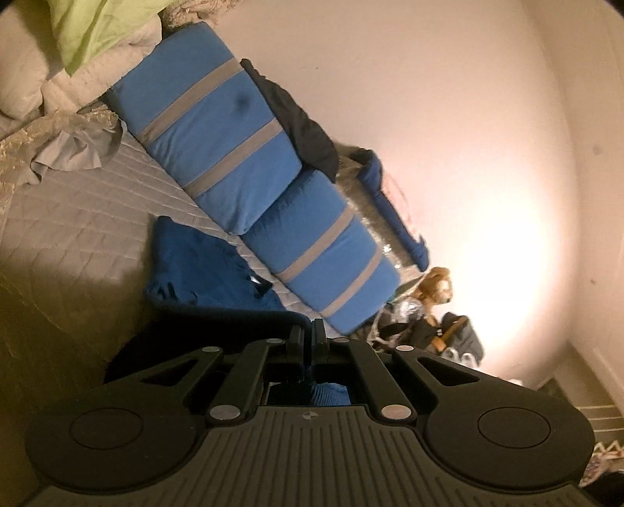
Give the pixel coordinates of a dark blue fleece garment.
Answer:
(203, 269)

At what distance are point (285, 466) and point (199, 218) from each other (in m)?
0.71

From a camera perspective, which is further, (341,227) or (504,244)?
(504,244)

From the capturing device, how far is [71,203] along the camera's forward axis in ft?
1.02

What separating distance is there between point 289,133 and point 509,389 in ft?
2.60

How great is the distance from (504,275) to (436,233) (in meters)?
0.69

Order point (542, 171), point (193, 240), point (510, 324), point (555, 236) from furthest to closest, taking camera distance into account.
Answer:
point (510, 324)
point (555, 236)
point (542, 171)
point (193, 240)

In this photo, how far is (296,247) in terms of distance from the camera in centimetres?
83.1

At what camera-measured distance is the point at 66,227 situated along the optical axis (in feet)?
0.94

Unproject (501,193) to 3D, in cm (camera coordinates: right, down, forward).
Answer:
(96.8, -34.2, 120.4)

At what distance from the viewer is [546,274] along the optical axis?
5.184ft

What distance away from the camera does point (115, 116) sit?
48.7 centimetres

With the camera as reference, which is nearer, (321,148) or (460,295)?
(321,148)

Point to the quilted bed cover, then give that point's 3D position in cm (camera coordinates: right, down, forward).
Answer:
(78, 218), at (-33.7, -6.1, 31.6)

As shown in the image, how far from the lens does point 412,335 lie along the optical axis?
3.331ft

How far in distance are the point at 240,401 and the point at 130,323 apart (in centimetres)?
34.2

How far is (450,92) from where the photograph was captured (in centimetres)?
95.0

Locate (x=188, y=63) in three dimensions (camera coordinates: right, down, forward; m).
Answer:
(-0.282, -0.454, 0.508)

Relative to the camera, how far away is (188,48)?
1.619 feet
